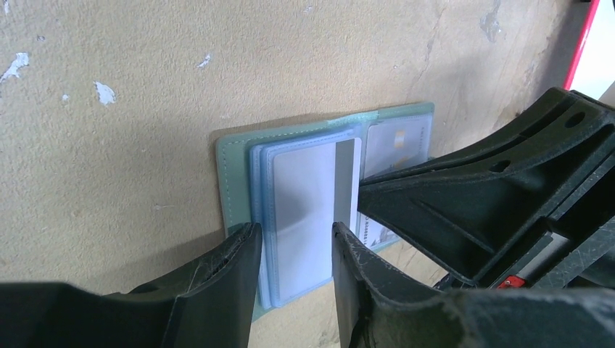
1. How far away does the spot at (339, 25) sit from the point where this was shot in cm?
15.4
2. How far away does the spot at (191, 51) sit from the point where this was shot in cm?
11.6
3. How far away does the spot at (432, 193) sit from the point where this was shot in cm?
16.6
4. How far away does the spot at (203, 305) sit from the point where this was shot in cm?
6.6
